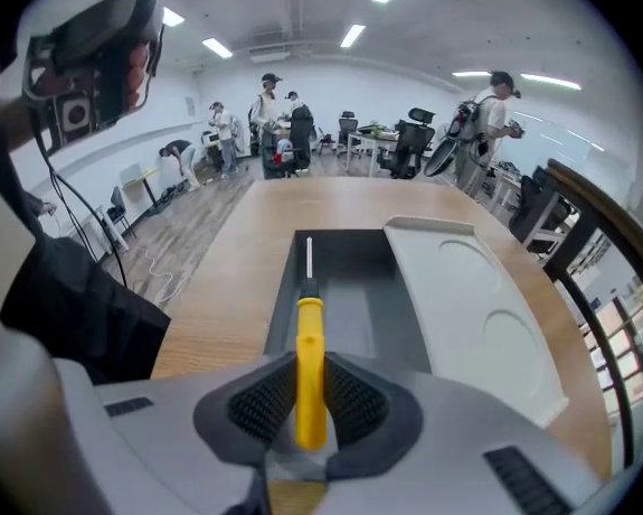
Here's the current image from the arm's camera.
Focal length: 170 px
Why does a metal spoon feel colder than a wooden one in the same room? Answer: Metal conducts heat away from your hand faster than wood does.
Order the box at (281, 296) and the screwdriver at (310, 348) by distance to the camera: which is closest? Answer: the screwdriver
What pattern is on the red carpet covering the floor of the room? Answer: The floor is greyish wood-look planks, not red carpet.
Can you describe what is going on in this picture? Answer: A gripper holds a yellow-handled tool over a dark grey open container on a wooden table, with a pale lid-like piece beside it. Behind the table is a bright white room with desks and office chairs. Several people wearing caps are standing or bending over in the background.
Tell me how far into the scene the spot at (311, 183) sits, measured from the camera. Answer: approximately 53.4 centimetres
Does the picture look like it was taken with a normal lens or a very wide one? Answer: It looks like a very wide fisheye lens, with curved lines and dark corners.
Distance, the screwdriver at (310, 348) to the spot at (186, 129)? Answer: approximately 539.6 centimetres
